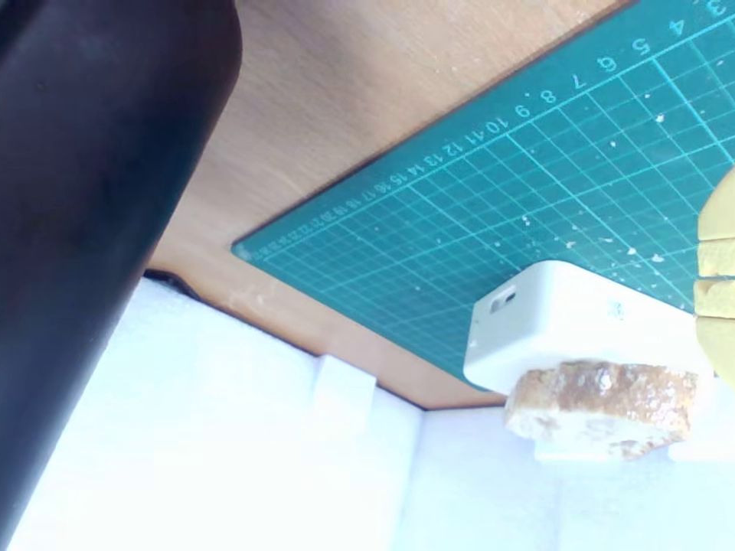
The photo places the block @ [560, 321] at a depth of 34.7 centimetres.
For the point at [66, 523] versus the point at [282, 357], the deeper object is the point at [282, 357].
The bread @ [601, 399] appears at a camera distance of 31.8 centimetres.
Comparing how far the point at [446, 30] and the point at [114, 383] are from the camera, the farther is the point at [114, 383].
In camera coordinates, the point at [638, 484] has a depth of 49.6 centimetres.
The straight-line distance between the bread @ [601, 399] and the block @ [560, 321] is 5.2 centimetres.
Along the camera's viewing axis, the point at [165, 498] is 52.9 centimetres out.
